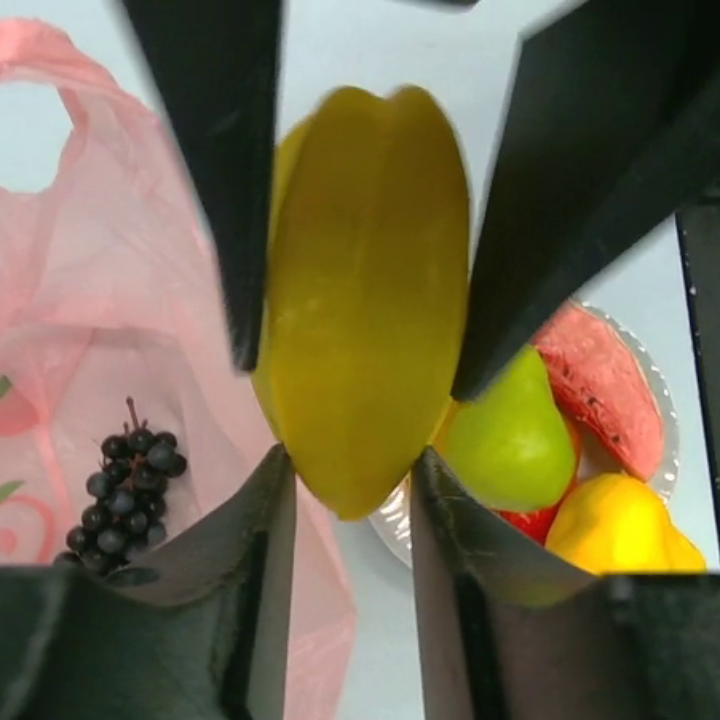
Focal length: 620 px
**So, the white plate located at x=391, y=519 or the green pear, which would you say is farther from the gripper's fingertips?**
The white plate

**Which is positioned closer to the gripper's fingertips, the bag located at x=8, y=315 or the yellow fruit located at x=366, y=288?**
The yellow fruit

